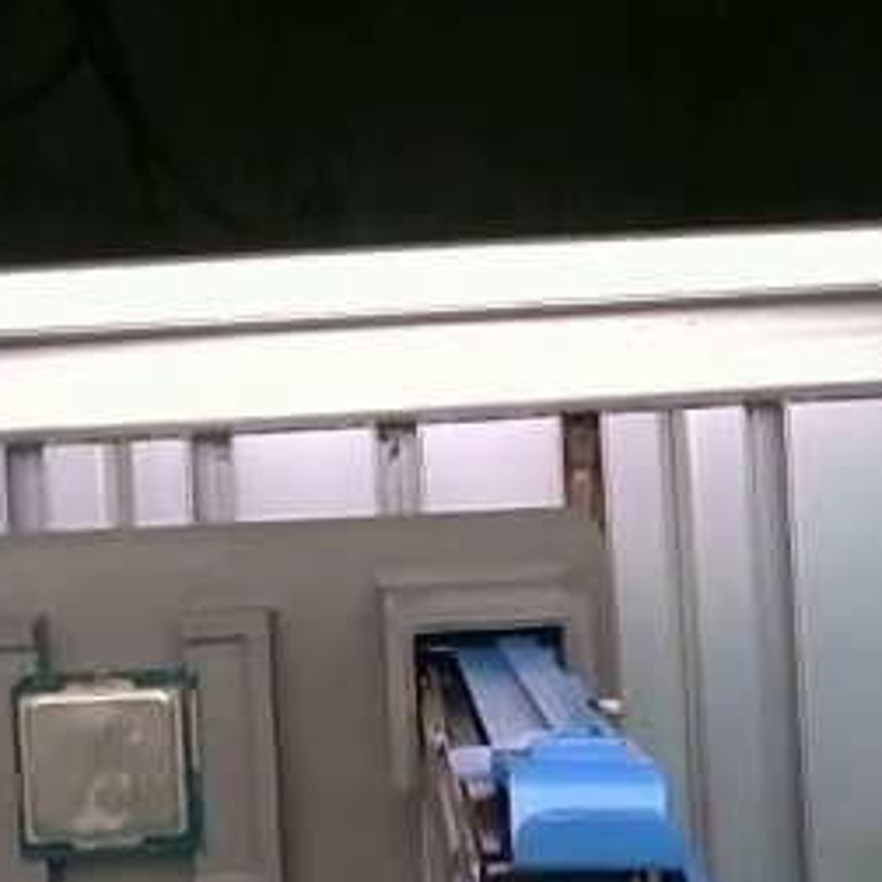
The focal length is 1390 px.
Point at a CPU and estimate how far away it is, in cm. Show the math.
Pixel: (103, 768)
Edges: (103, 678), (108, 856)
Apparent size = √((108 − 103)² + (856 − 678)²) = 178 px
True size ≈ 3.6 cm
Distance from the camera = focal length × true size ÷ apparent size = 1390 × 3.6 ÷ 178 = 28.1 cm
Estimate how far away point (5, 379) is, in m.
0.29
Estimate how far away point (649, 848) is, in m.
0.14
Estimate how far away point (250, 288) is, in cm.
29.6
